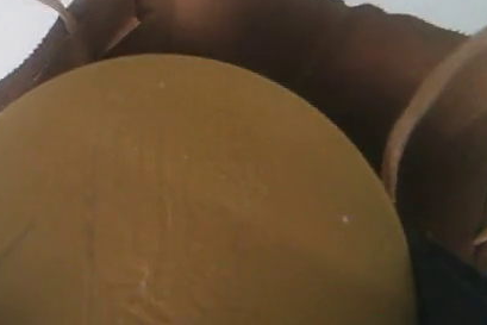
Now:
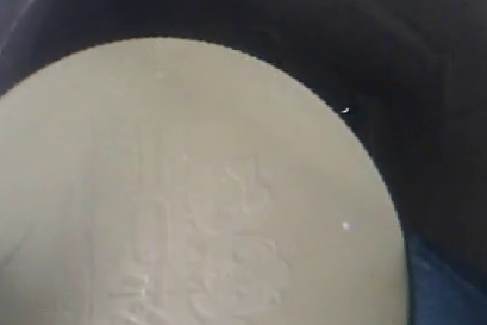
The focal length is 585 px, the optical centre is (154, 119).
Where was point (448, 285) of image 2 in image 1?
on the gripper
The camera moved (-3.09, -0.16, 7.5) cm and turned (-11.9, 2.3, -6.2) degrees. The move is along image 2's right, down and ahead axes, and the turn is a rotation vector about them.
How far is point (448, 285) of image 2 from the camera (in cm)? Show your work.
Match in image 1: it moves with the camera, so can't triangulate
Depth by eye ≈ 9.9 cm
